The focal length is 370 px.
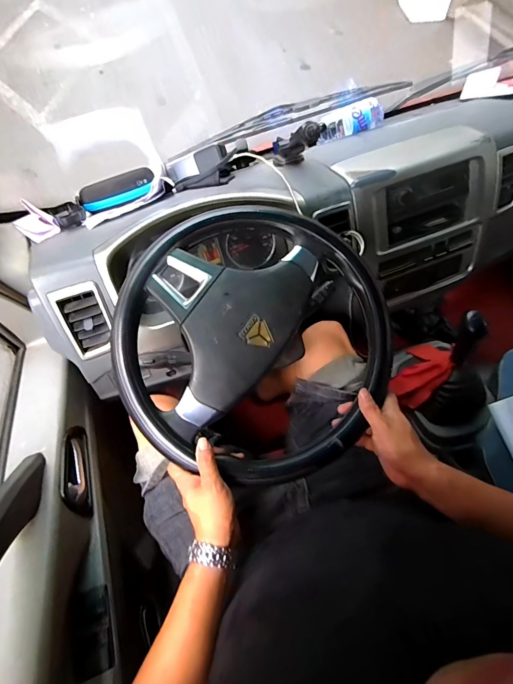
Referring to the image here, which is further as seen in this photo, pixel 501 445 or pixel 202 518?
pixel 501 445

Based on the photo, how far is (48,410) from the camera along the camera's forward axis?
633 mm

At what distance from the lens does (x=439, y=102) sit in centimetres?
99.6

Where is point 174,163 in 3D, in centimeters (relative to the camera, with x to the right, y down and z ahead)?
(-17.2, -37.6, 78.6)

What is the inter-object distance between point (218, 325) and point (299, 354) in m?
0.160

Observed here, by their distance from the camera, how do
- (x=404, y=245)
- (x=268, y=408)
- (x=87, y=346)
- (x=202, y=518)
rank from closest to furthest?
1. (x=202, y=518)
2. (x=87, y=346)
3. (x=404, y=245)
4. (x=268, y=408)

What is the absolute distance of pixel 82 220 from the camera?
2.356ft

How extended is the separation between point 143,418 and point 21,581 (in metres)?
0.230

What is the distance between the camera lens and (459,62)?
0.977 meters

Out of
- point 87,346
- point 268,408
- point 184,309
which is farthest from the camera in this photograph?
point 268,408

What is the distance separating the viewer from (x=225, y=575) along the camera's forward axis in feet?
1.444

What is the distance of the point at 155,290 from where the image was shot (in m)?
0.540

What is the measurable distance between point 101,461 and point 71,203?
1.693ft

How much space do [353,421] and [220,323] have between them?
0.235 metres

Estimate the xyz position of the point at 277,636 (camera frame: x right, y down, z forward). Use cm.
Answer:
(1.7, 24.2, 30.7)

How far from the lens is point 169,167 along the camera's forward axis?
78.7 cm

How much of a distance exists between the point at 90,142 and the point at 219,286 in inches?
18.72

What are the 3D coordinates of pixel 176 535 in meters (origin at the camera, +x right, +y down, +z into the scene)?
(-0.122, 0.295, 0.568)

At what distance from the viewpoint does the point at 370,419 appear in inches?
20.33

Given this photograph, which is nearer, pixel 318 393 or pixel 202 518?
pixel 202 518

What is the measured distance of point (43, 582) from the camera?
1.454 feet

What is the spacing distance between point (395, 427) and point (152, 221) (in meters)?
0.536
